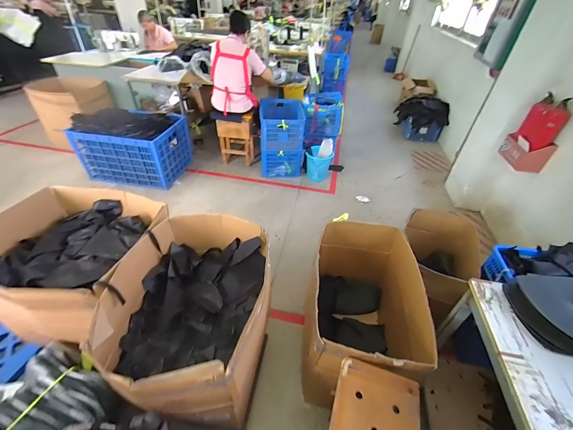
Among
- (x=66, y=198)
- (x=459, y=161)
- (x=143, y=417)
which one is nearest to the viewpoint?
(x=143, y=417)

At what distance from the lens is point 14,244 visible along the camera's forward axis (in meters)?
1.132

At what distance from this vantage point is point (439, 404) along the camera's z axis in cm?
112.9

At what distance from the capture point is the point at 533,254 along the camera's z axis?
1266 mm

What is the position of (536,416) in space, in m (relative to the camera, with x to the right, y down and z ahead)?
(0.611, 0.492, 0.651)

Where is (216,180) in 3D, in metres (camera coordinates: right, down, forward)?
(-0.685, -0.335, 2.594)

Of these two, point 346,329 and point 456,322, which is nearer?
point 456,322

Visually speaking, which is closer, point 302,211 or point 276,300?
point 276,300

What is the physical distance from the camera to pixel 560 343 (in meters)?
0.757

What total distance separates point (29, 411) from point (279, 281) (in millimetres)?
1334

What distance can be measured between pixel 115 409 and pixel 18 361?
2.130ft

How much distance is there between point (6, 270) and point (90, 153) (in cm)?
142.1

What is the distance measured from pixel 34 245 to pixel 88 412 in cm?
71.4

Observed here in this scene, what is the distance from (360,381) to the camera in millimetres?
869

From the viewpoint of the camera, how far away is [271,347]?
1.348 meters

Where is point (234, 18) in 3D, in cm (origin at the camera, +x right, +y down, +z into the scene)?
(-39.2, -149.2, 202.0)

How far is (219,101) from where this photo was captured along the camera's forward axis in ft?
7.421

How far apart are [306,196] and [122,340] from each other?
1714 mm

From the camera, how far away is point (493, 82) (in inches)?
81.71

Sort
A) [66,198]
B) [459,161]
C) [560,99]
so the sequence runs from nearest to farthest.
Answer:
[66,198]
[560,99]
[459,161]

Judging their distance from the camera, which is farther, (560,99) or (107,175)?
(107,175)

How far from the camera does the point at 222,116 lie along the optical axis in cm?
239.0

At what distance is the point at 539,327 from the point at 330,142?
6.581 feet
